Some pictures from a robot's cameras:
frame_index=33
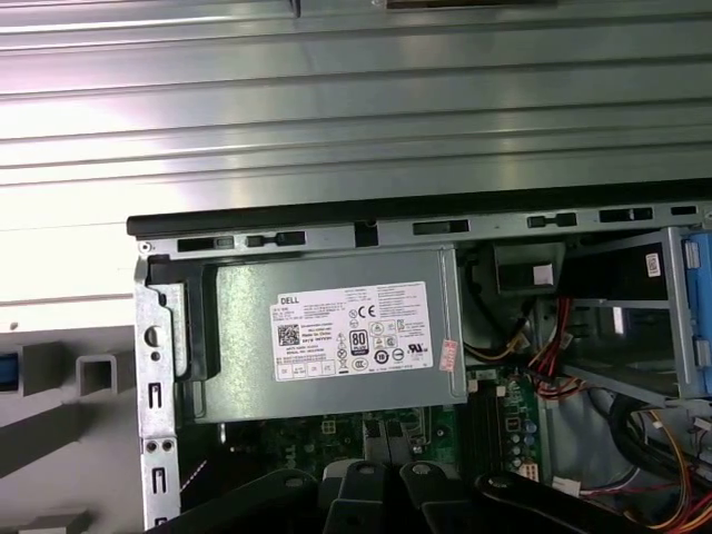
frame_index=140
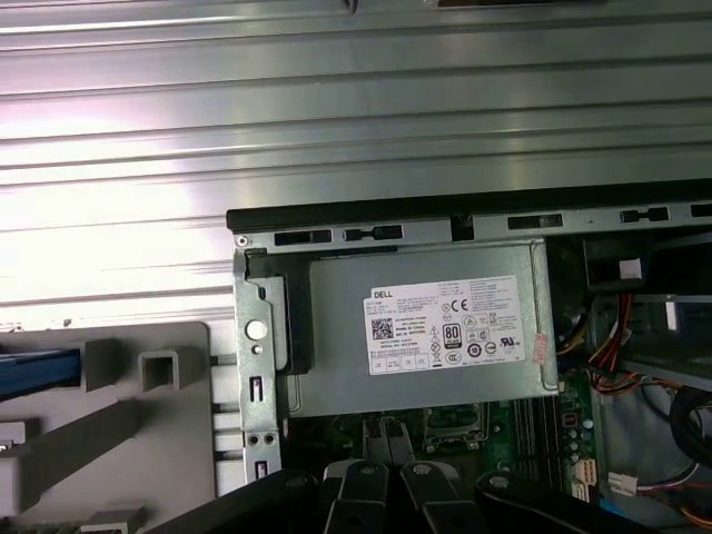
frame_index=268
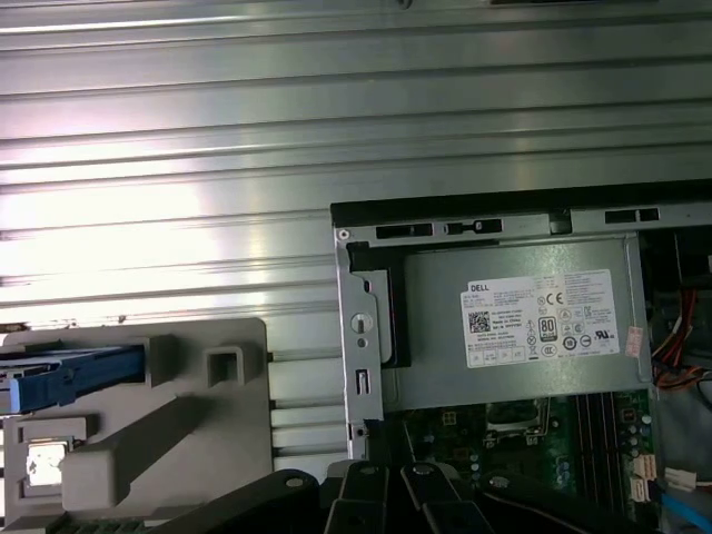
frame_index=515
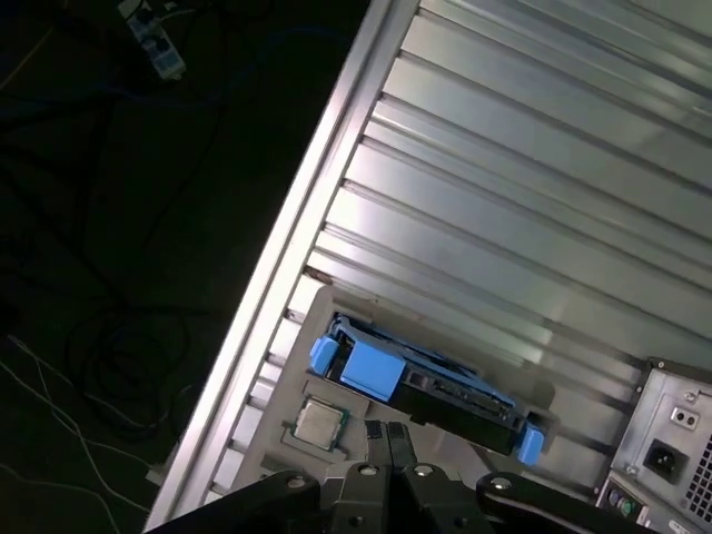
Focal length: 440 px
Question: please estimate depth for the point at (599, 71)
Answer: 37.3 cm

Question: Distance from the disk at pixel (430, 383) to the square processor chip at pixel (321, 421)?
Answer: 16.2 cm

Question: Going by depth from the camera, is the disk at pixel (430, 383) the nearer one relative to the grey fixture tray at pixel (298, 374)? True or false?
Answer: True

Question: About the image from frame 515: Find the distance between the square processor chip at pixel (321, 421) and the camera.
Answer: 34.9 cm

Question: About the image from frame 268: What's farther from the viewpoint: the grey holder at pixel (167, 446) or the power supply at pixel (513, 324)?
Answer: The grey holder

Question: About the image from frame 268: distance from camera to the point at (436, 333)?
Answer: 21.6 cm

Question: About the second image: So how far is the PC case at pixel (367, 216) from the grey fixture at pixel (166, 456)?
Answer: 28.4 cm

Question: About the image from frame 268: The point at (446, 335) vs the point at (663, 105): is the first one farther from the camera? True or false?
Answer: False

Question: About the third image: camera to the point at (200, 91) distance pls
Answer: 38.3 cm

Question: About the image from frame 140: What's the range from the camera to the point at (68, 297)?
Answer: 37.1 cm

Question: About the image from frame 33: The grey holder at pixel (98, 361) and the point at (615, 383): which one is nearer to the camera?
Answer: The point at (615, 383)

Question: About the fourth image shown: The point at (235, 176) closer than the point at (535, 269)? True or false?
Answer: False

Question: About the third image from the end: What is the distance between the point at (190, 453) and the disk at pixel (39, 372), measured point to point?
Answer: 13.3 cm

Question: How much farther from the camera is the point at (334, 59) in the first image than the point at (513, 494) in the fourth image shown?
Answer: 28.6 cm

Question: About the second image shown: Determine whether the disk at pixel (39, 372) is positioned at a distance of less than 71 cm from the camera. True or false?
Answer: True

